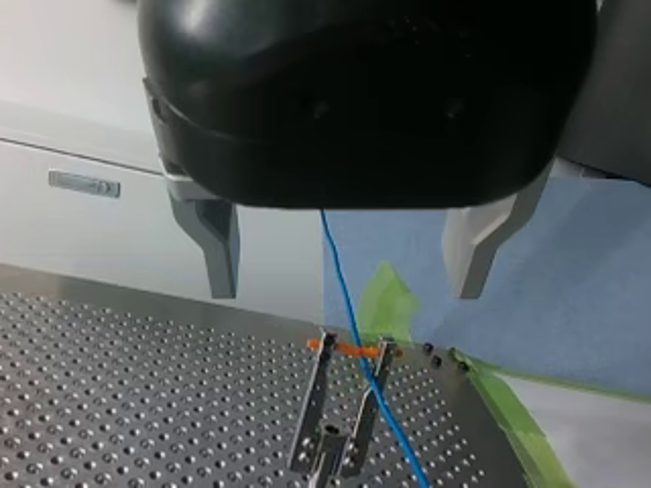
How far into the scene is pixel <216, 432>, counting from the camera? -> 437 mm
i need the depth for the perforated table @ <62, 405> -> 421 mm
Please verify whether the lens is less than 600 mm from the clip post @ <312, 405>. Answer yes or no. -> yes
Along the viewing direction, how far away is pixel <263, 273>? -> 1126 mm
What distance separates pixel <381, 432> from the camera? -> 498 mm
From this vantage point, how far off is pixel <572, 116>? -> 1270 mm
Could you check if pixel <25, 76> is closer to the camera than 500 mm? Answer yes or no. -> no
